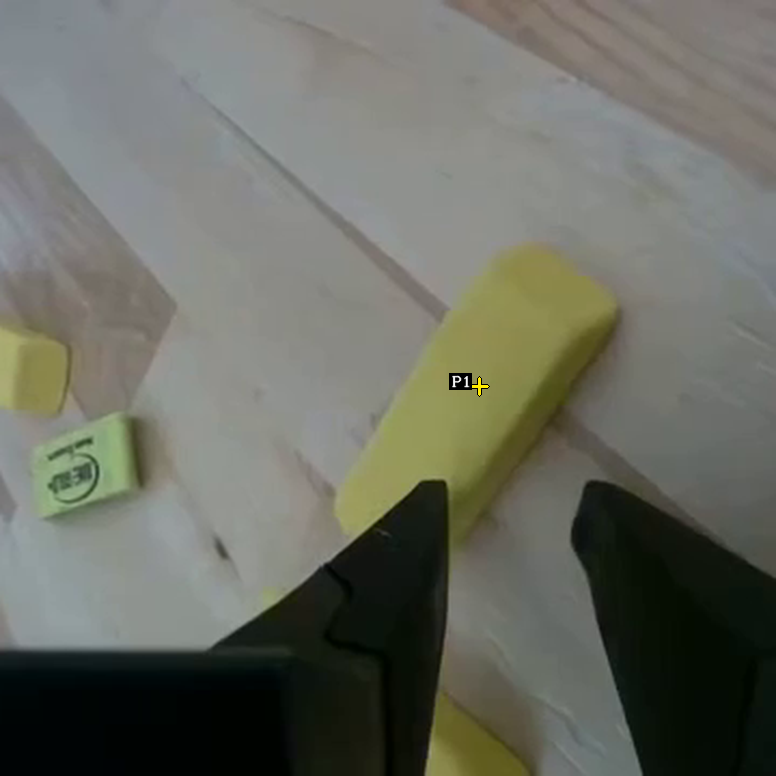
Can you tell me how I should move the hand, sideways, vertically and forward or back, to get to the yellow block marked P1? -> left: 7 millimetres, up: 17 millimetres, forward: 8 millimetres
